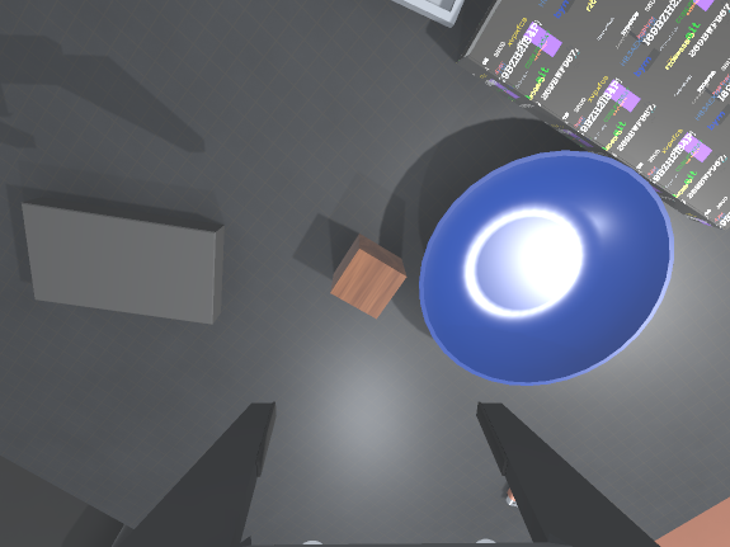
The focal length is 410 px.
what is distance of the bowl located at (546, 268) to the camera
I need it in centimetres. 30.7 centimetres
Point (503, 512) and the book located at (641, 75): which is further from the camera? Point (503, 512)
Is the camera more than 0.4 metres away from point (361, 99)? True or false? False
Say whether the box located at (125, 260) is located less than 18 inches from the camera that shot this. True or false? True
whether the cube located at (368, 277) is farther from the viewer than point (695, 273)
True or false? False
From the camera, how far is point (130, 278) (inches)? 11.3 inches
